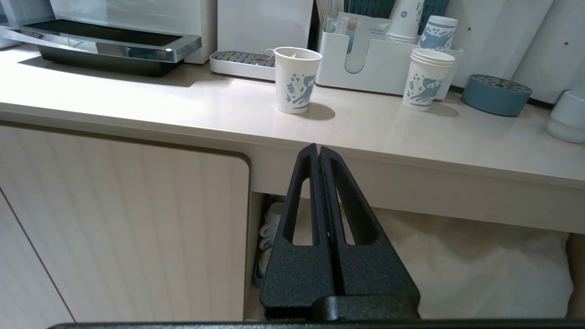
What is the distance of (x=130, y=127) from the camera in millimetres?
410

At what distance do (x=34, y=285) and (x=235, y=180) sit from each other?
569 mm

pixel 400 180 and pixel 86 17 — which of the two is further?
pixel 86 17

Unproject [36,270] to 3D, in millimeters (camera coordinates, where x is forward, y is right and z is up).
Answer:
(608, -528, -215)

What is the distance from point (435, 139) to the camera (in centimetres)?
47.2

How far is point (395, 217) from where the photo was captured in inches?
28.50

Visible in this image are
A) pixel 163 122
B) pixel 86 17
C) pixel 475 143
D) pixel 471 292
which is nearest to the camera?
pixel 163 122

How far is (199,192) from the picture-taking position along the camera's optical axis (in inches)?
18.14

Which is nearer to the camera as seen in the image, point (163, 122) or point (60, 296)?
point (163, 122)

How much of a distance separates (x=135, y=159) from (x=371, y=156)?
34.0 cm

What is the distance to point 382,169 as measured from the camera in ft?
1.414

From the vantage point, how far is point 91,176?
0.457 metres

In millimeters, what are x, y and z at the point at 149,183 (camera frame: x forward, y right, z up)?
(456, -221, -25)

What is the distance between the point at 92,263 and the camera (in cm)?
58.0

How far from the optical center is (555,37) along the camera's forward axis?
2.089 feet

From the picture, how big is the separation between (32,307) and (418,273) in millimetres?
909

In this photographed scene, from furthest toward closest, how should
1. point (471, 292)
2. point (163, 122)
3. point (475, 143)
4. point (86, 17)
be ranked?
point (471, 292) → point (86, 17) → point (475, 143) → point (163, 122)

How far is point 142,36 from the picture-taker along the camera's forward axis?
553mm

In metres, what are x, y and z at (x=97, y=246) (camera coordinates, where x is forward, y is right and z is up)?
(0.549, -0.365, -0.148)

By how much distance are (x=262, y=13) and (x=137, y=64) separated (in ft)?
0.869

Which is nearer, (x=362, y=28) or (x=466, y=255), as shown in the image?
(x=362, y=28)

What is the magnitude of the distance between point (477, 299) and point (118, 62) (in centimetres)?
91.2

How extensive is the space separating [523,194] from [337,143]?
0.295 m
